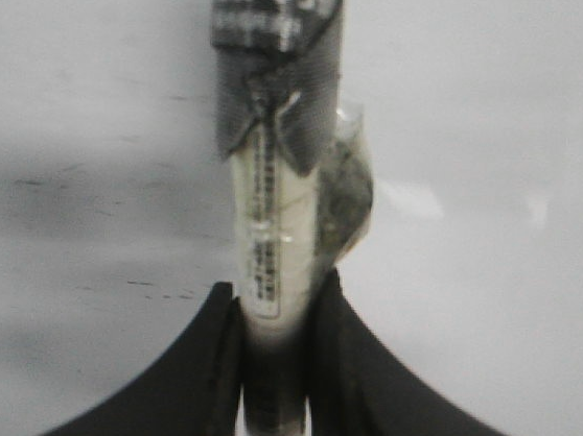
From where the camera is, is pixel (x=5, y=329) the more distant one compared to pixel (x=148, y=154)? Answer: yes
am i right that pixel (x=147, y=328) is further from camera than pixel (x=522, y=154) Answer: yes
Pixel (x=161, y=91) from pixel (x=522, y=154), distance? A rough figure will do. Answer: 0.10 m
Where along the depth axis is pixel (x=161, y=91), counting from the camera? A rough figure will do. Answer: 0.13 m
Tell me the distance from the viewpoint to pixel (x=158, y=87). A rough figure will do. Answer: 0.13 m
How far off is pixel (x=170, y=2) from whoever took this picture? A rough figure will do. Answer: 0.12 m
